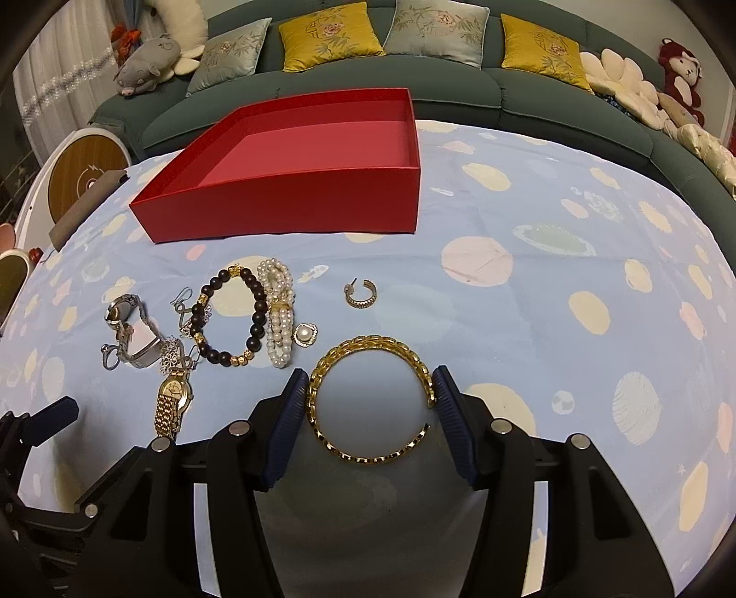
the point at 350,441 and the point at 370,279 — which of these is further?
the point at 370,279

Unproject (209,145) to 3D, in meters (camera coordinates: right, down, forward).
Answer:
(-0.192, -0.185, 0.267)

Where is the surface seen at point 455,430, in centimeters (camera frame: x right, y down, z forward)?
(2.9, 4.4, 8.4)

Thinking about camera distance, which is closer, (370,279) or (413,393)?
(413,393)

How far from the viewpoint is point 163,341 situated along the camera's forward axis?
147 millimetres

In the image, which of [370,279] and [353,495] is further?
[370,279]

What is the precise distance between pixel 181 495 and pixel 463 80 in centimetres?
98.7

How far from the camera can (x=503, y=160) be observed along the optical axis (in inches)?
9.95

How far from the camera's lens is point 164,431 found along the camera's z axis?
10.9cm

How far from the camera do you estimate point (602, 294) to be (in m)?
0.147

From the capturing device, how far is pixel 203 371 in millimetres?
136

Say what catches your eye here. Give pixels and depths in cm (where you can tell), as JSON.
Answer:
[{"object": "dark bead bracelet", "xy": [257, 303]}, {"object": "blue planet-print cloth", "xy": [552, 322], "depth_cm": 13.9}, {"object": "gold chain bracelet", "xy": [368, 345]}, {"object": "hoop earring", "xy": [361, 295]}, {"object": "pearl pendant", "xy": [305, 334], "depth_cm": 14.5}]

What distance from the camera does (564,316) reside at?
0.140 m

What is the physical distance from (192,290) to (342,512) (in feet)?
0.551

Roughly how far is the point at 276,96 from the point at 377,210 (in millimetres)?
866

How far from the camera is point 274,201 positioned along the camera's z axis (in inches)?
6.70

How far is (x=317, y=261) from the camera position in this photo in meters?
0.176
